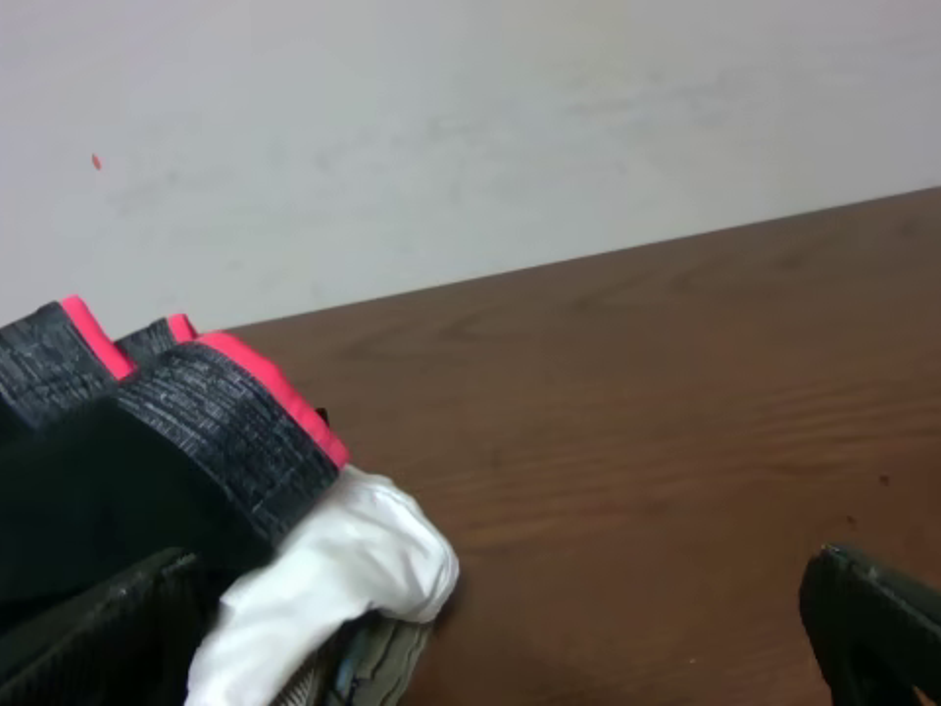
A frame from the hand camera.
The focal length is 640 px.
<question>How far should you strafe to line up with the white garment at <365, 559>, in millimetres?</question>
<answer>left by 53 mm</answer>
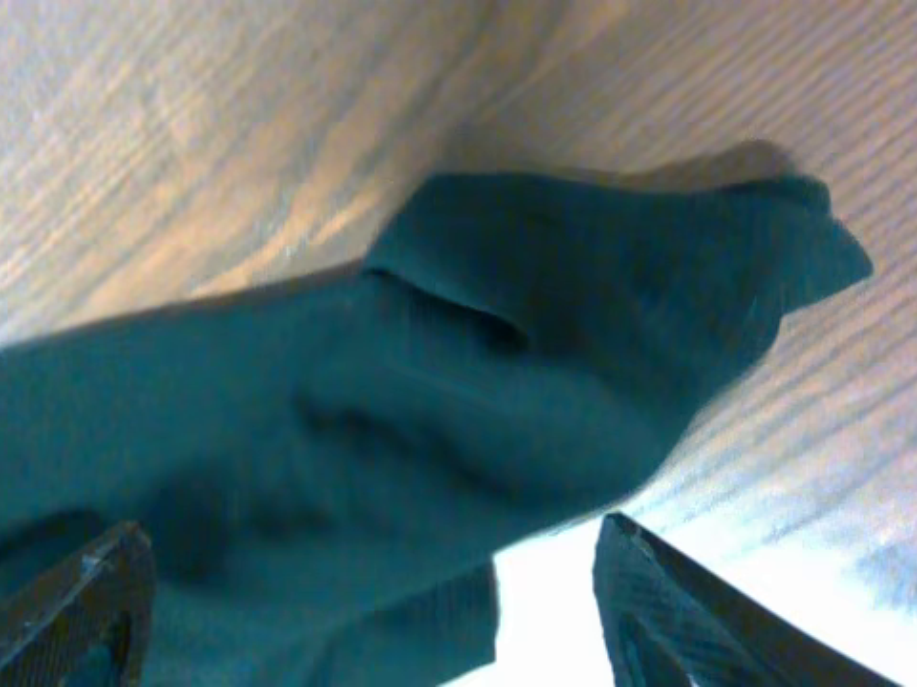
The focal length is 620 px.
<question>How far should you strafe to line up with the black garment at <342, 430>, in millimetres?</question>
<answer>left by 11 mm</answer>
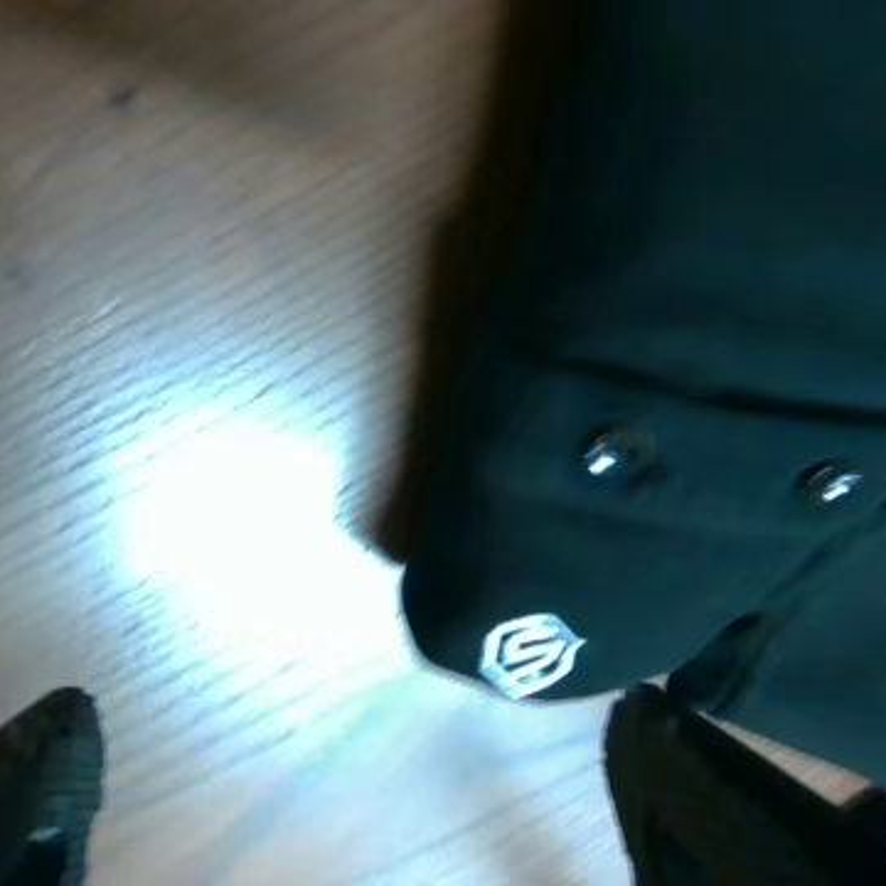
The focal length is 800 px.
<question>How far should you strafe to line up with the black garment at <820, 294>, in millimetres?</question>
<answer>right by 89 mm</answer>
